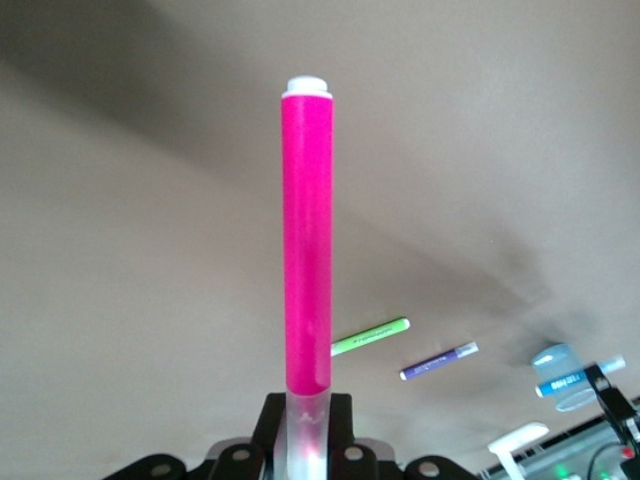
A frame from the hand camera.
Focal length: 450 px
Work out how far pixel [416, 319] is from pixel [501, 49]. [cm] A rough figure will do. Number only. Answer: 37
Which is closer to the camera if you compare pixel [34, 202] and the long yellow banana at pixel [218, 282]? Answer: not found
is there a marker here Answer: yes
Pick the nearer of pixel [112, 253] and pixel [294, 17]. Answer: pixel [294, 17]
